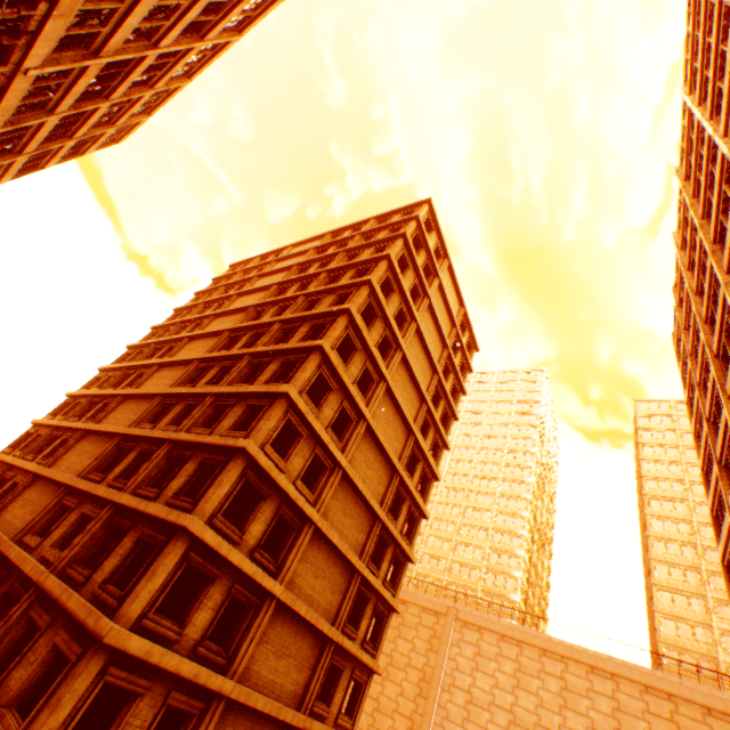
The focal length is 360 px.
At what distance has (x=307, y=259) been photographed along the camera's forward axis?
2997cm

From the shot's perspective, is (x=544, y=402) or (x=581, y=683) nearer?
(x=581, y=683)

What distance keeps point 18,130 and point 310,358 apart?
17529 millimetres

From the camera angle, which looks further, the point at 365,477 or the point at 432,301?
the point at 432,301

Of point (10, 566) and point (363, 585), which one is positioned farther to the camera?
point (363, 585)

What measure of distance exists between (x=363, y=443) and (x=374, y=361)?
4677 mm

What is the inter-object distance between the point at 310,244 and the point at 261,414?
2434 cm

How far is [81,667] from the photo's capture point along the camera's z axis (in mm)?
9438

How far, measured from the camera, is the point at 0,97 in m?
13.4

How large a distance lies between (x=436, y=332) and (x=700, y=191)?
1709 centimetres

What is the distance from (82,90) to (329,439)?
19.0m

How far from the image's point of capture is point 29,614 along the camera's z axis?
1183 cm

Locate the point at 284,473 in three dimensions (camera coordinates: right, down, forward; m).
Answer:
(-3.38, 4.58, 15.34)

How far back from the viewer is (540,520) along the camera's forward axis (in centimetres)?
6391

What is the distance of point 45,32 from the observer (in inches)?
432

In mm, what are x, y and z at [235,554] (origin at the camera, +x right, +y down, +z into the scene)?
(-4528, 6642, 12766)

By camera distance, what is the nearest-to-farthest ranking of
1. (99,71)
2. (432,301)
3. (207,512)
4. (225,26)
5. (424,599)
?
(207,512), (99,71), (225,26), (432,301), (424,599)

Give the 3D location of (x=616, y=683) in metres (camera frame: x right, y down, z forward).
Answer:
(22.42, 28.41, 32.53)

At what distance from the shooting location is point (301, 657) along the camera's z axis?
15.6m

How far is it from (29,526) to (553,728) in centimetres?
4311

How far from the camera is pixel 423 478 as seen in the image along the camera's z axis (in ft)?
89.7

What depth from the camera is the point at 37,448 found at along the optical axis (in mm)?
23578

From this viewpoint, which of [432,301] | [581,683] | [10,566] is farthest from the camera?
[581,683]
